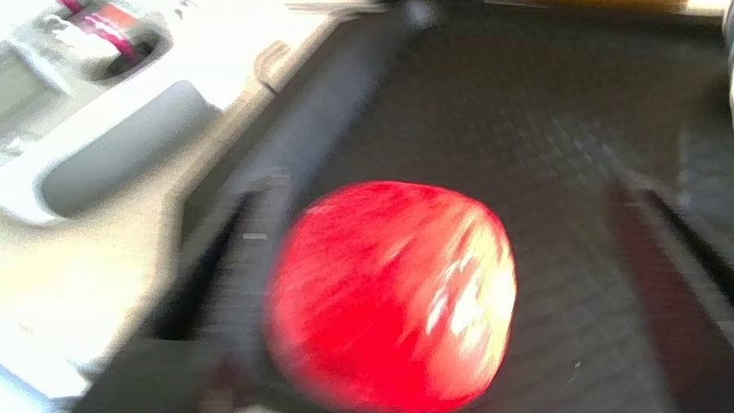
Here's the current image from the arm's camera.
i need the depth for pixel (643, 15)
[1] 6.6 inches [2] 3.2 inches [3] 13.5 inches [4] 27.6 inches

[3] 13.5 inches

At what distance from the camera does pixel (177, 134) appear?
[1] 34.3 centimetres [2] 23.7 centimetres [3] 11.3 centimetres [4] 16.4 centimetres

[1] 34.3 centimetres

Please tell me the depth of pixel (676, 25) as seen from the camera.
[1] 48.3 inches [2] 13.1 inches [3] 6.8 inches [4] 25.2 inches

[2] 13.1 inches

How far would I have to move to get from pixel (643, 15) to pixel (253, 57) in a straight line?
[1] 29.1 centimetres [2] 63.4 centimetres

[1] 29.1 centimetres

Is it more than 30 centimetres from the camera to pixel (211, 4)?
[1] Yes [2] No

[1] Yes

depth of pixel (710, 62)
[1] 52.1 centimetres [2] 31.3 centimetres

[2] 31.3 centimetres

